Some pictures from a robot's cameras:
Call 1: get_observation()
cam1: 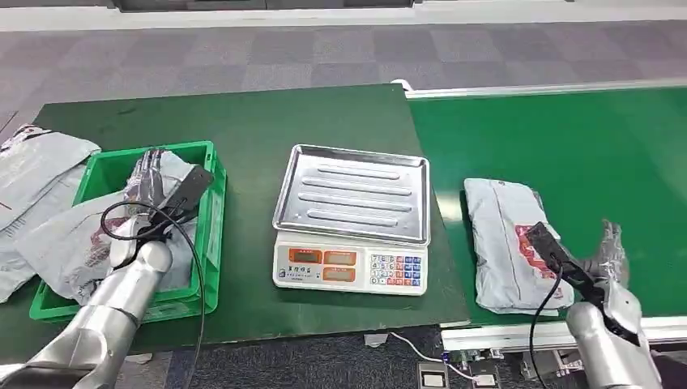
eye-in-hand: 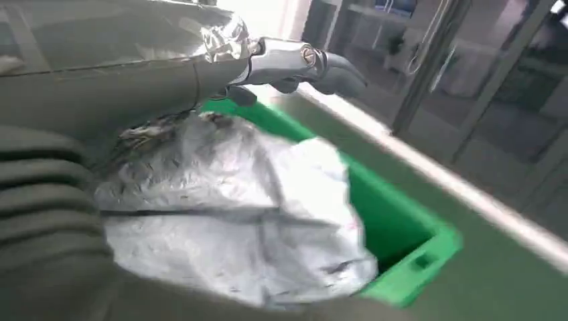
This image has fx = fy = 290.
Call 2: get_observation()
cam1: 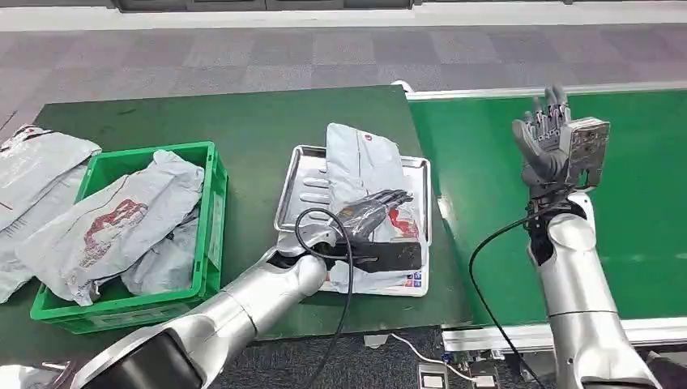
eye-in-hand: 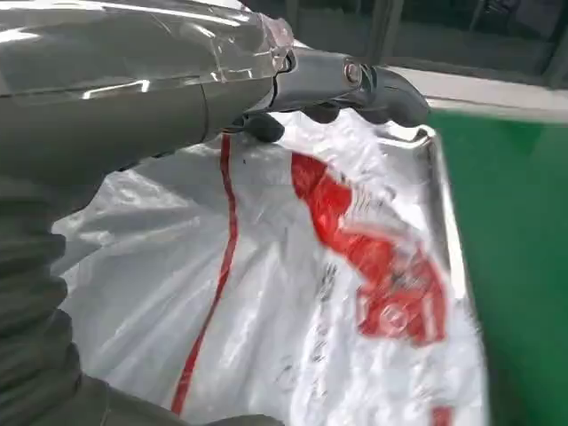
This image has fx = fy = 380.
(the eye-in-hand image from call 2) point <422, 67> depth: 2.65 m
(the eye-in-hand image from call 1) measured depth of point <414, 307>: 0.28 m
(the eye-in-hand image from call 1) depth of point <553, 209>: 2.05 m
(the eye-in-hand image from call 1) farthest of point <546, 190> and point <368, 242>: Point <546, 190>
